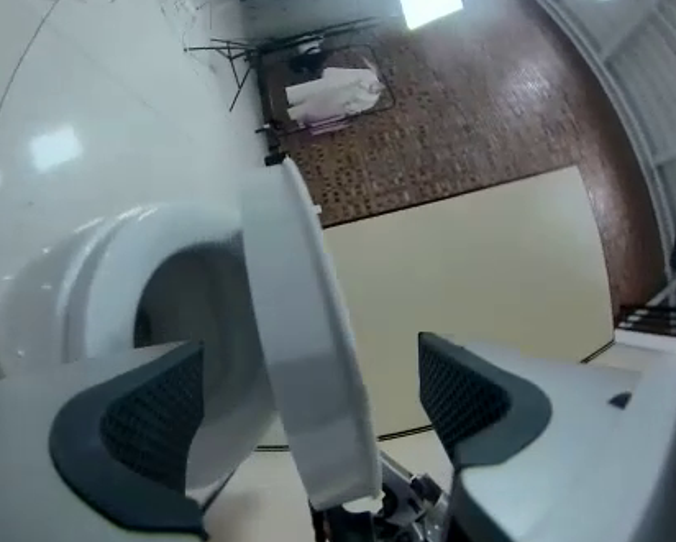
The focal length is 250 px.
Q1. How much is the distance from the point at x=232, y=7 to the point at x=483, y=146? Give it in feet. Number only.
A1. 11

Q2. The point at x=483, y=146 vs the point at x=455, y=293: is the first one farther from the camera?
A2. yes

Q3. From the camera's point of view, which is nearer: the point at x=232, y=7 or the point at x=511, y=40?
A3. point at x=232, y=7

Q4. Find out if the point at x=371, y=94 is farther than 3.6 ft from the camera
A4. yes

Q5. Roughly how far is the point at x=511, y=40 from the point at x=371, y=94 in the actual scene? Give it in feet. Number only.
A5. 9

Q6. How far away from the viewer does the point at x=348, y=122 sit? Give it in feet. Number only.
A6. 8

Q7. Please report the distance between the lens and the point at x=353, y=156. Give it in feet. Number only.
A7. 8

